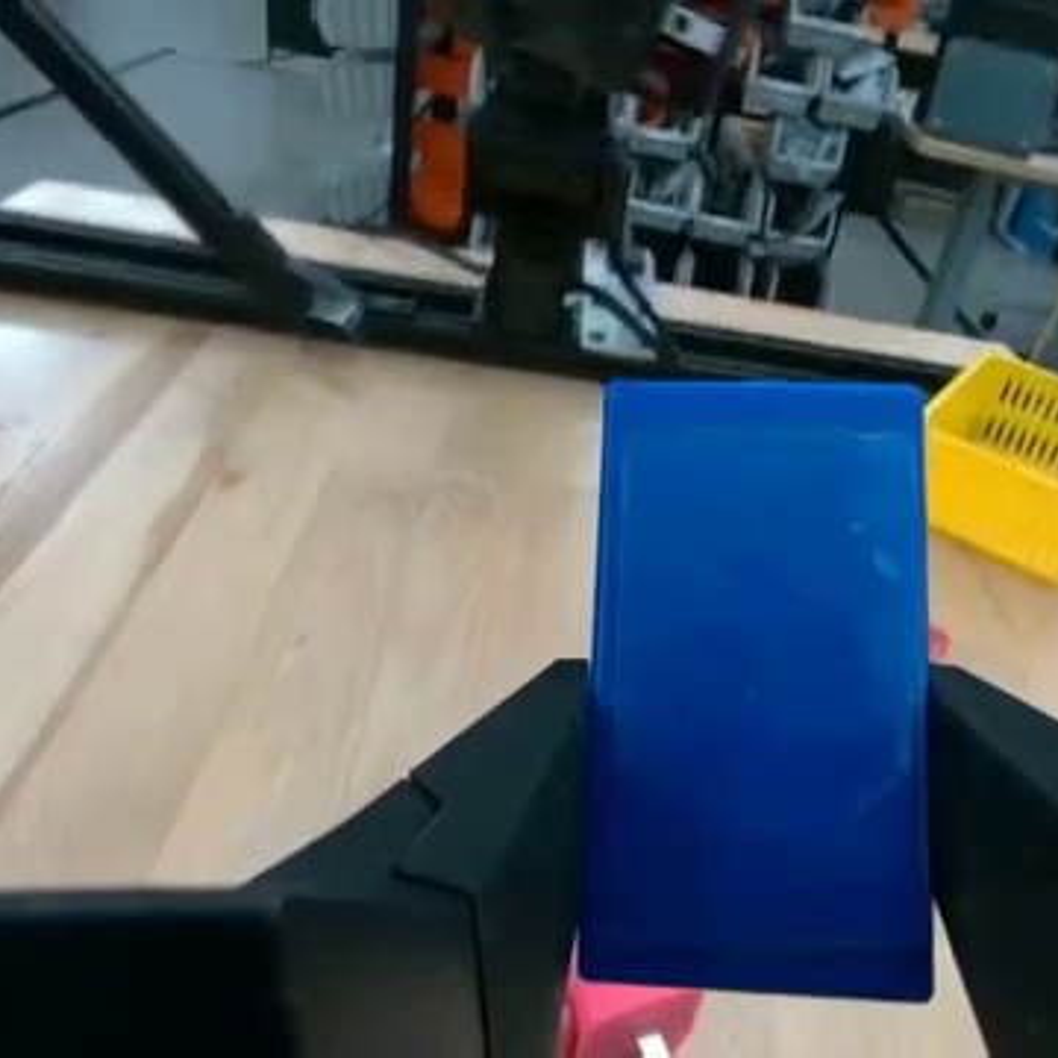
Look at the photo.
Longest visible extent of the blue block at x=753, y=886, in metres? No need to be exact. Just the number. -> 0.06
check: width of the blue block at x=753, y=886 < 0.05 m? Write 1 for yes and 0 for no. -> 1
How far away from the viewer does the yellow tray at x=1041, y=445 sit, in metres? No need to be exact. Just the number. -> 0.58
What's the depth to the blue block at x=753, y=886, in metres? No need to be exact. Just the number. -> 0.09
